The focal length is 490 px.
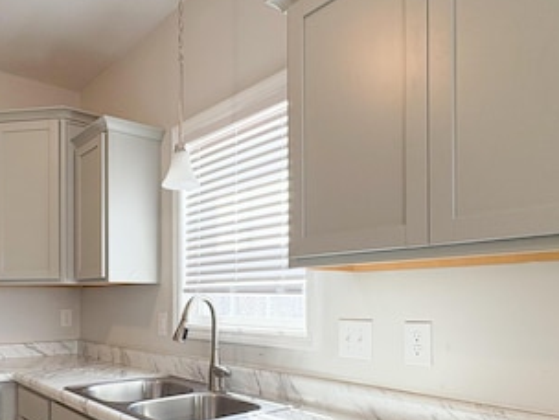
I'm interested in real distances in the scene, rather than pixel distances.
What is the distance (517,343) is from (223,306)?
1201mm

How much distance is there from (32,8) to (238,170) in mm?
1429

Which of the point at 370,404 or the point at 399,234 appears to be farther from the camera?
the point at 370,404

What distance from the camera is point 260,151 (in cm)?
206

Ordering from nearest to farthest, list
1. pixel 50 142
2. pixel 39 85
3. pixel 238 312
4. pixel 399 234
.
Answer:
pixel 399 234
pixel 238 312
pixel 50 142
pixel 39 85

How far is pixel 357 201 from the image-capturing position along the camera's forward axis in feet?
4.34

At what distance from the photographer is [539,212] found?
3.39ft

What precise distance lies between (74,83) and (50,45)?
0.53 meters

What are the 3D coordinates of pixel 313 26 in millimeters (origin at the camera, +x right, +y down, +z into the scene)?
(70, -485, 1507)

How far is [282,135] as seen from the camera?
6.48ft

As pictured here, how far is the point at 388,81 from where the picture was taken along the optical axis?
4.29ft

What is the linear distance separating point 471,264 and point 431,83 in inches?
18.6

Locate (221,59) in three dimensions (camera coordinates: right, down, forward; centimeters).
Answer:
(-28, -64, 229)

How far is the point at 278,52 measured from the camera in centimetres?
202

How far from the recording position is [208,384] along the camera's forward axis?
1.94m

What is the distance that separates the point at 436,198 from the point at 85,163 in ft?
6.49

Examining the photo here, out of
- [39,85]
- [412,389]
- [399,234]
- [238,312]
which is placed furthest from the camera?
[39,85]

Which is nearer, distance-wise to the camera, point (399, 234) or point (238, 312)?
point (399, 234)

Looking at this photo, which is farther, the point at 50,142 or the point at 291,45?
the point at 50,142

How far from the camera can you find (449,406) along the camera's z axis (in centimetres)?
134

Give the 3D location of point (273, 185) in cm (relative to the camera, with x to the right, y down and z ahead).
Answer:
(-4, -8, 200)

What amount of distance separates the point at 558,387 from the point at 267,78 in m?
1.39

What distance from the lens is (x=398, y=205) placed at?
125 cm
